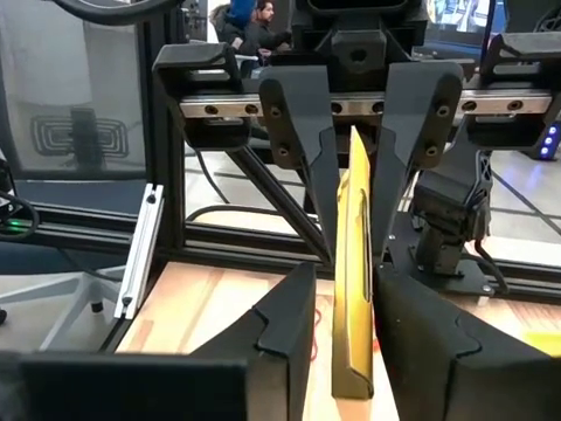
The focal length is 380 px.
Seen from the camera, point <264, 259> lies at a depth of 50.1 cm.
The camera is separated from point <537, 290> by 48.6 cm.
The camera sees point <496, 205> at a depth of 302.7 cm.
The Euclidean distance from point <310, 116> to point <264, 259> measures 36.3 cm.
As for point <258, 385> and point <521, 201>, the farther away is point <521, 201>.
